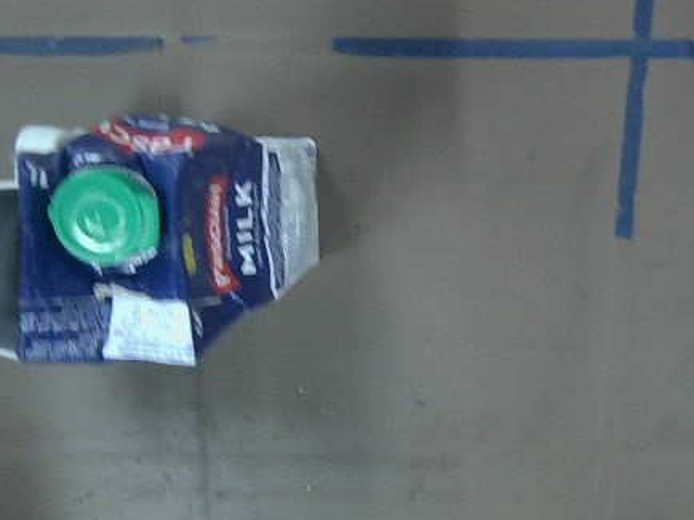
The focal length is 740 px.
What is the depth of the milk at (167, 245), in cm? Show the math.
True size ≈ 8.5 cm
Opposite edges: (167, 117), (167, 364)
Size in the image = 364 − 117 = 247 px
Depth = focal length × true size / size in the image = 740 × 8.5 / 247 = 25.5 cm
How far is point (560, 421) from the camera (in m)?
0.454
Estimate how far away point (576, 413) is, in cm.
45.3
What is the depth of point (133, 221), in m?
0.230
